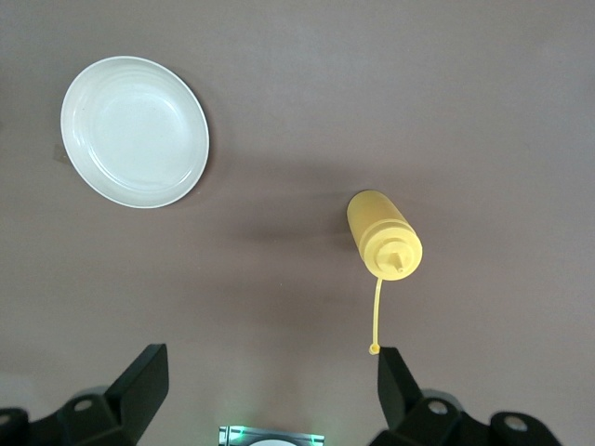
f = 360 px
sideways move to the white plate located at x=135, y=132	Left: 21.4 cm.
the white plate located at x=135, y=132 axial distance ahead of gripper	35.4 cm.
